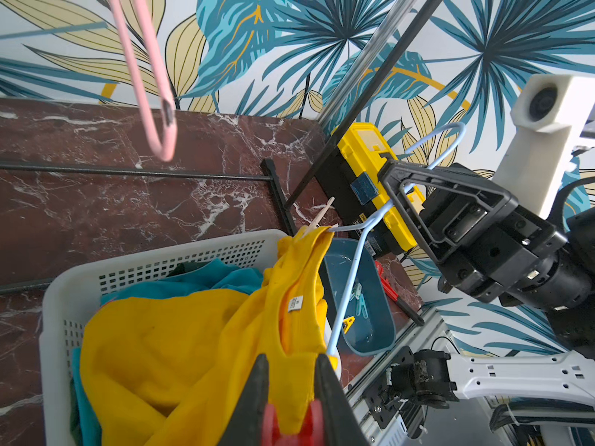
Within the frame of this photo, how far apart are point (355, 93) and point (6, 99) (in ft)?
2.848

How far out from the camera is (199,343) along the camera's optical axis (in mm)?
300

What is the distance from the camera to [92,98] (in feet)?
1.687

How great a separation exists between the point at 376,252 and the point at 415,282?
0.253 metres

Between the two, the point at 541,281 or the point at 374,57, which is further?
the point at 374,57

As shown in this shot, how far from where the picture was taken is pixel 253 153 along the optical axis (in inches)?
27.19

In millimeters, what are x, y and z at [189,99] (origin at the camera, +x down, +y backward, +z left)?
(-297, -635, 279)

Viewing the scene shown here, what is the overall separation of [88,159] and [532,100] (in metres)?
0.610

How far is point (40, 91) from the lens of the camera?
459 millimetres

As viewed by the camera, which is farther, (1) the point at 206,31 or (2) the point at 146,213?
(1) the point at 206,31

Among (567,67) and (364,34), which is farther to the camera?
(364,34)

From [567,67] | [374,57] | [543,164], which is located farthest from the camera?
[374,57]

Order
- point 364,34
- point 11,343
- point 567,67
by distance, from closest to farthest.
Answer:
point 11,343
point 567,67
point 364,34

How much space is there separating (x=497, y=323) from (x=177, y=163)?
2.965ft

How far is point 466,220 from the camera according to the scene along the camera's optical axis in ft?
0.612

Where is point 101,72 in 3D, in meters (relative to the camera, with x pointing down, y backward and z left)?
(-0.281, -0.486, 0.390)

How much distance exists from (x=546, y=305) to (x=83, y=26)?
726mm

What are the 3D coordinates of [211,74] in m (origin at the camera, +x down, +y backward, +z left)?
(-0.343, -0.609, 0.213)

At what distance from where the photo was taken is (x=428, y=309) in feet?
2.616

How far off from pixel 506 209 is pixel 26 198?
1.960 ft

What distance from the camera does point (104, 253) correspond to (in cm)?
39.6

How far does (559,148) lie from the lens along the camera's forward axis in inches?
6.52

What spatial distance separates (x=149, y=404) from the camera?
25.6 cm
